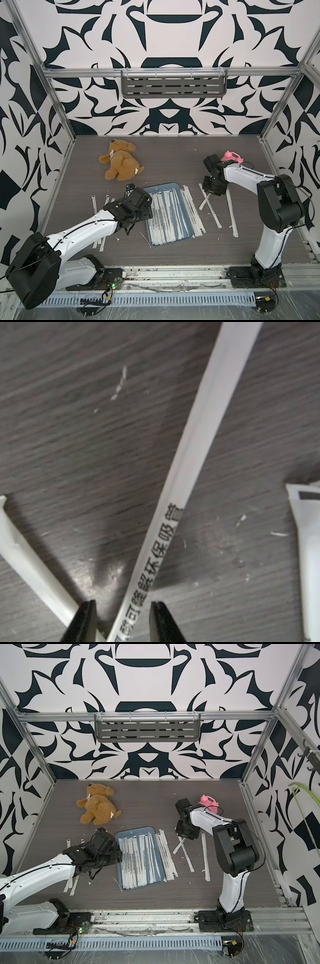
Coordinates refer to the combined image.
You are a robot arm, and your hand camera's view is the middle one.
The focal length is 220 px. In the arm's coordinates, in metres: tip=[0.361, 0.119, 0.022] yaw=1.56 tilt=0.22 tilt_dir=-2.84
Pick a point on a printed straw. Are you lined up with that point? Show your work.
Printed straw: pixel (168, 526)
Going straight down, the gripper lands at: (133, 592)
Offset right in the image ~ 0.015 m
Offset up in the image ~ 0.032 m
Image right, in the arm's axes = (cos(yaw), sin(yaw)) = (cos(1.56), sin(1.56)) = (0.011, 1.000)
Image up, in the arm's axes = (-sin(yaw), cos(yaw)) = (-1.000, 0.011)
Move = offset right * image right + offset up * image up = 0.015 * (0.011, 1.000) + 0.032 * (-1.000, 0.011) = (-0.032, 0.015) m
Goal = tip + move = (0.361, 0.119) + (-0.032, 0.015) = (0.329, 0.134) m
Length of the move = sqrt((-0.032)**2 + 0.015**2) = 0.035 m
Lined up (within 0.02 m)? 0.035 >= 0.02, so no
